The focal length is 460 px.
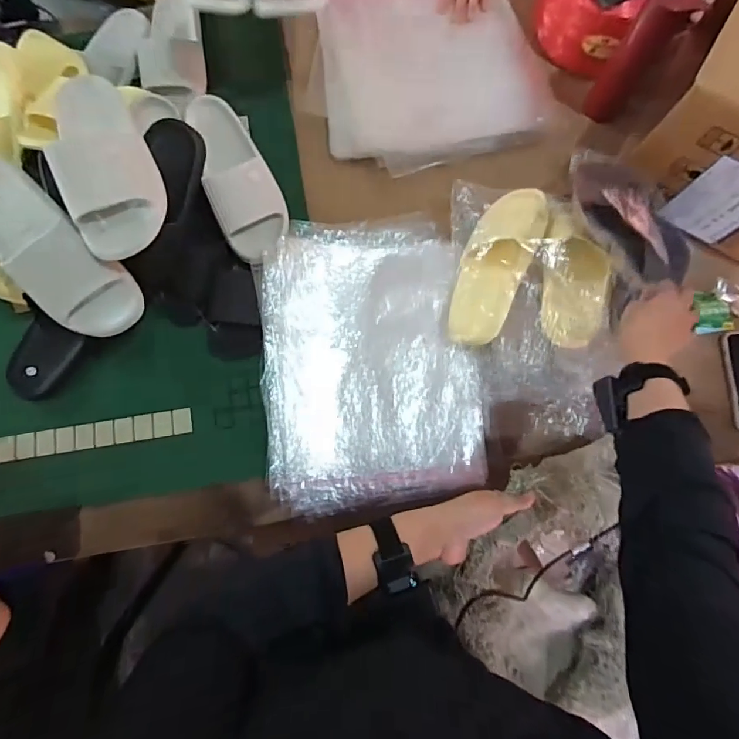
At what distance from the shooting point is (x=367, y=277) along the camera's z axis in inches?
29.30

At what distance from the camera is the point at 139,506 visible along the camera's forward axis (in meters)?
0.692

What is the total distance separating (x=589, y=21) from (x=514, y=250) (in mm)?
460

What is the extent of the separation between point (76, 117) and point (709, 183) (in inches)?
33.92

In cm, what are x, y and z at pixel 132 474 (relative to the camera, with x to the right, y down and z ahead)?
(-36.0, 16.0, 70.0)

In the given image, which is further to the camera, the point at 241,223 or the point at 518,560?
the point at 518,560

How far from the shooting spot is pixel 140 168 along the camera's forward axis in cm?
58.5

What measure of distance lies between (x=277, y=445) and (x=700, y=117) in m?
0.727

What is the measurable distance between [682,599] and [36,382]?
83.2 cm

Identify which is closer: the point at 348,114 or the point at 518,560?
the point at 348,114

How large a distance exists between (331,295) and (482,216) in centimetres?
27.2

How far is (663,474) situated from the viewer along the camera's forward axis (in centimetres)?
38.8

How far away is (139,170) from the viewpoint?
58.4cm

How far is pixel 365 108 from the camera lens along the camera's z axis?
759mm

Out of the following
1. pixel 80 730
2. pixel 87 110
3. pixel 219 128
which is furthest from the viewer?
pixel 80 730

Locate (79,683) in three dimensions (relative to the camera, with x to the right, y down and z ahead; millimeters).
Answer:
(-485, 526, 771)

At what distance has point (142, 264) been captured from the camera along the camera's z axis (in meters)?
0.671

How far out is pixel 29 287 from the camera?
1.929 feet

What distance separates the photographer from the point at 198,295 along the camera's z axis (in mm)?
701

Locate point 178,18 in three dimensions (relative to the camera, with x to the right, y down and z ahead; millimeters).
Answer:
(-336, -616, 808)

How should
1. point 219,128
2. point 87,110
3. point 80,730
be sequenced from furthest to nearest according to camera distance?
point 80,730
point 219,128
point 87,110

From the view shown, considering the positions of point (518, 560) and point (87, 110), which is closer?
point (87, 110)

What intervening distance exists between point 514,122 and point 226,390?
2.154ft
